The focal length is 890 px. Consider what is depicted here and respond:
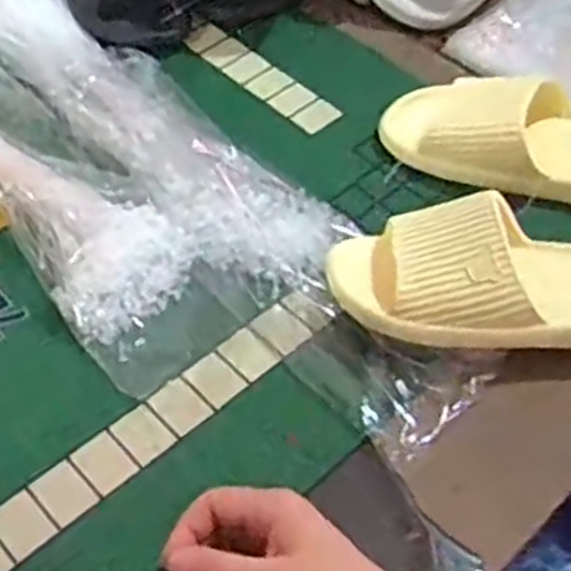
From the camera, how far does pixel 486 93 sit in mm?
710

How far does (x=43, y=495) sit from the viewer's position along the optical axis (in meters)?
0.572

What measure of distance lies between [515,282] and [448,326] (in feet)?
0.174

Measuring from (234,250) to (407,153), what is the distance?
0.590ft

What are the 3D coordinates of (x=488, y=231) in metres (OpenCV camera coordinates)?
(0.137, -0.037, 0.600)

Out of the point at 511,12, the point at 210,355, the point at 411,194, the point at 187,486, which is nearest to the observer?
the point at 187,486

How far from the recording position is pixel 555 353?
596 millimetres

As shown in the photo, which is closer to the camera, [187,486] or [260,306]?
[187,486]

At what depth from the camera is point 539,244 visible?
24.96 inches

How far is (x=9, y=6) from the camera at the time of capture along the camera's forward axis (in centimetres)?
87.0

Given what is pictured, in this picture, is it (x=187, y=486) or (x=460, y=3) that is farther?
(x=460, y=3)

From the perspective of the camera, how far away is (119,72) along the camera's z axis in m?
0.765

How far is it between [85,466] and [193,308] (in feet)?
0.449

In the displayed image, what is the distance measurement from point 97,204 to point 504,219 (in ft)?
0.974

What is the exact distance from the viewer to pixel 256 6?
870mm

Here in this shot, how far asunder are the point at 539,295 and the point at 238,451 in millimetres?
225

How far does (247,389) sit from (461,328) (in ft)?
0.499

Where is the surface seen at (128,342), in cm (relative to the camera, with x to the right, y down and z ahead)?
(-11.1, 4.0, 63.3)

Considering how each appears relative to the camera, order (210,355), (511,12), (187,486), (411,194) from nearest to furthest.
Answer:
(187,486), (210,355), (411,194), (511,12)

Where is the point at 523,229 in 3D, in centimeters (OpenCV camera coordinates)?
(17.3, -4.1, 64.7)

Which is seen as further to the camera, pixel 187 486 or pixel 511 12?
pixel 511 12

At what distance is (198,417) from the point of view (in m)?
0.600

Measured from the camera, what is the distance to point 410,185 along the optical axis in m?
0.715
